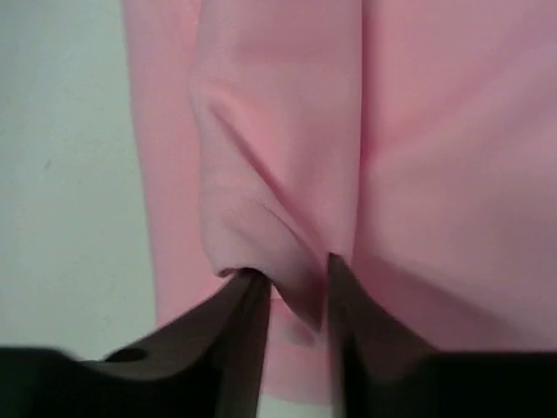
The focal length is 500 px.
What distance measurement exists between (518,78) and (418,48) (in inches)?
1.40

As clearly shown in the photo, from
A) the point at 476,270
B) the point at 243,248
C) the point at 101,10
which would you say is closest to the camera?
the point at 243,248

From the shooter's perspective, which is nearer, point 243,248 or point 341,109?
point 243,248

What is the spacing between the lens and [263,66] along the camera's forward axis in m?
0.164

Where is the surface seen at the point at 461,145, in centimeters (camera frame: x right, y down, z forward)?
(6.3, -2.2, 16.5)

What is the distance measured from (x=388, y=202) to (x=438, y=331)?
51 millimetres

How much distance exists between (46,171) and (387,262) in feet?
0.647

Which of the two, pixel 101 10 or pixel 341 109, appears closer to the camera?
pixel 341 109

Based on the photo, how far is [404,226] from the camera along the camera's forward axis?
0.585 feet

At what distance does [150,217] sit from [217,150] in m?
0.093

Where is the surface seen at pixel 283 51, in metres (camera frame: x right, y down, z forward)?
(0.002, -0.053, 0.166)

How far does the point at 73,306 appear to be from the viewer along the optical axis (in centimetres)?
28.0

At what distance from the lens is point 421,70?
170 mm

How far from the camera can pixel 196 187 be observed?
0.224m

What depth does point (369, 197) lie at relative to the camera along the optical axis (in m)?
0.184

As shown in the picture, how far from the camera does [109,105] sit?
251 mm

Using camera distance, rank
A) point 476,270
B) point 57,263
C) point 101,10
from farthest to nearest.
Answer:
1. point 57,263
2. point 101,10
3. point 476,270

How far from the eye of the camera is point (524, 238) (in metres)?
0.158

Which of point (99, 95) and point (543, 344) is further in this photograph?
point (99, 95)

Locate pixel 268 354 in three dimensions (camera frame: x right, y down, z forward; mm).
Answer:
(-4, 62, 213)

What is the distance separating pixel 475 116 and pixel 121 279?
18.7 cm

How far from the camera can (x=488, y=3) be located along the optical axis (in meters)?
0.157

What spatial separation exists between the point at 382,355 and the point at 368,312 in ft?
0.077
